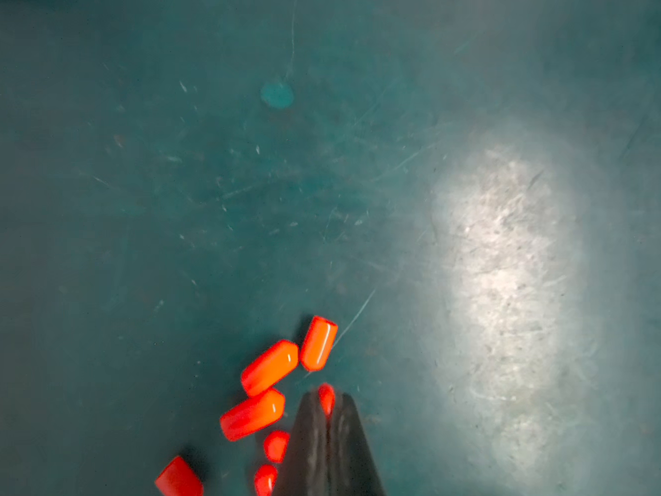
distance from pixel (174,214) to pixel (111,50) (millimetres): 74
pixel (405,122) z-depth (millimetres): 151
pixel (235,382) to pixel (591,261) straight line (millimetres): 167
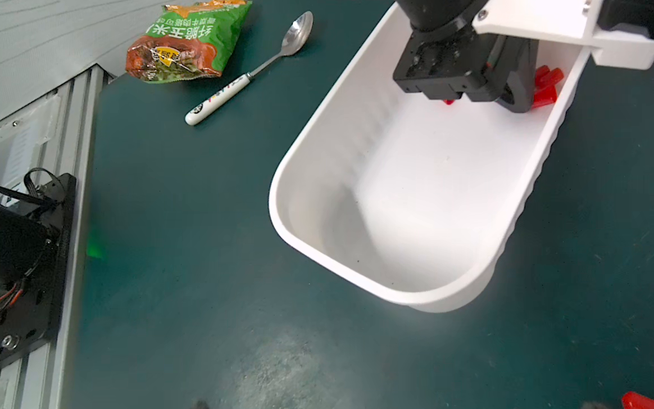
distance from pixel (618,199) to pixel (152,317) (millimetres): 387
pixel (152,317) z-depth (millimetres): 359
pixel (650,296) to pixel (319,282) straight line (millimetres): 227
